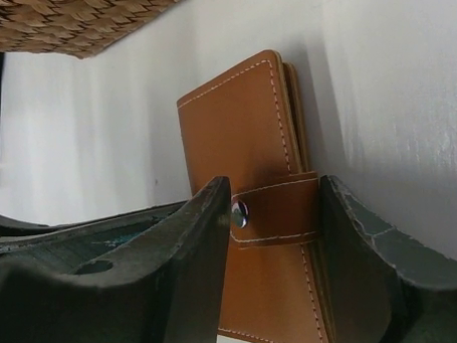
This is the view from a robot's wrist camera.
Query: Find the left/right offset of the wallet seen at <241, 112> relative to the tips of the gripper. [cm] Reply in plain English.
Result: Probably 1.3 centimetres to the left.
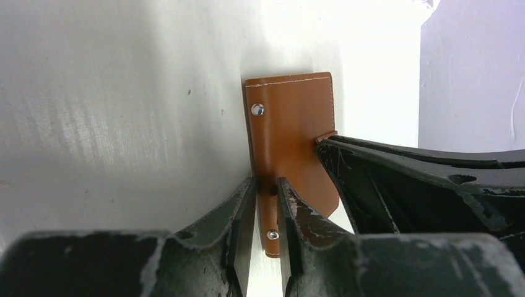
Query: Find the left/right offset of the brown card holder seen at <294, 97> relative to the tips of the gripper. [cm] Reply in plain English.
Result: Probably 1.8 centimetres to the right.
